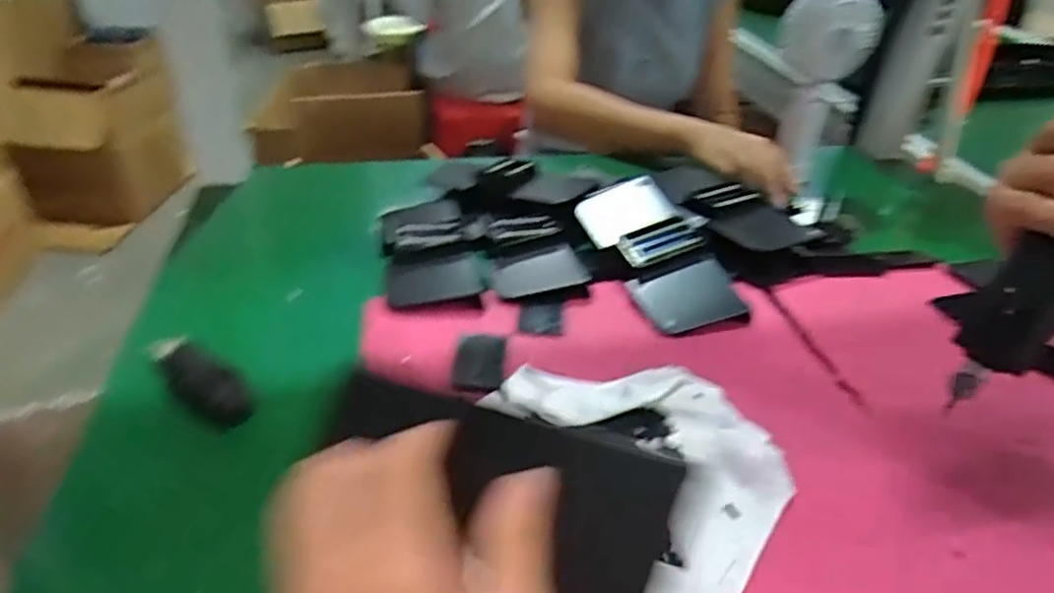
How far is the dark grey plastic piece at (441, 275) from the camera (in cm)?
53.0
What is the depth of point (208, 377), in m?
0.403
